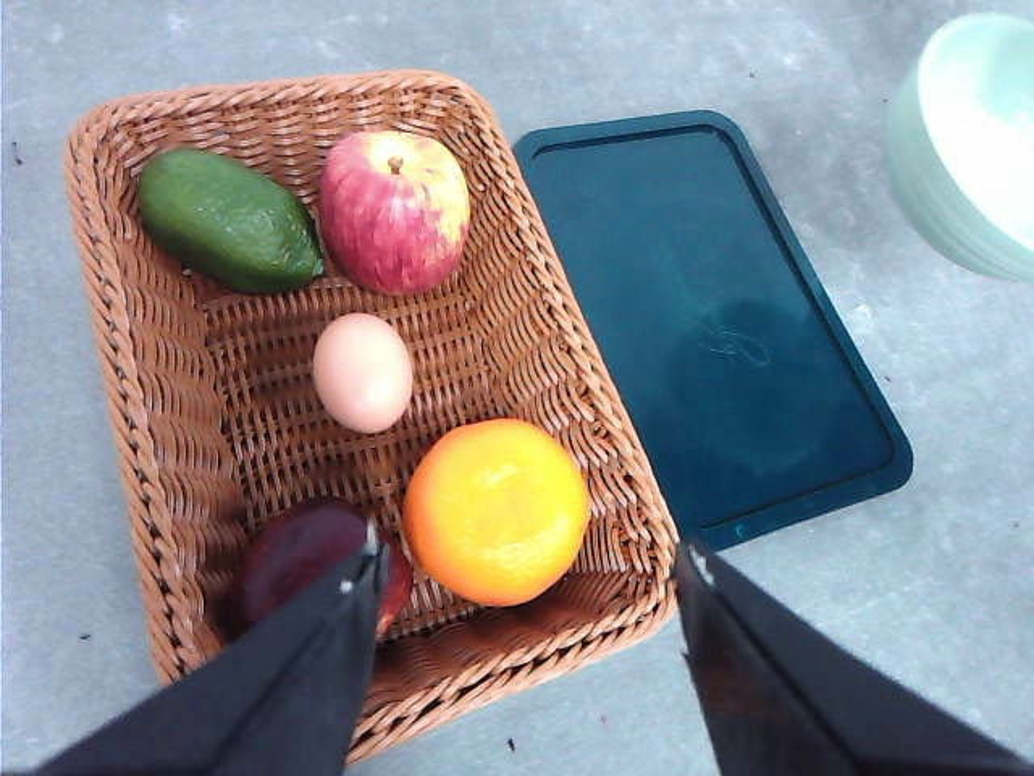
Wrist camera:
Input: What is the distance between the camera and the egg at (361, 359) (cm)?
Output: 32.2 cm
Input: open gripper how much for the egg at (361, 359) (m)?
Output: 0.042 m
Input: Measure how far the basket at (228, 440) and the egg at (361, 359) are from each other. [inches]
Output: 2.9 in
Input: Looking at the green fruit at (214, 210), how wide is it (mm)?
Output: 51 mm
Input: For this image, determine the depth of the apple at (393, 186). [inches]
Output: 12.7 in
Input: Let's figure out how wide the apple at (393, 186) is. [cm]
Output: 6.8 cm
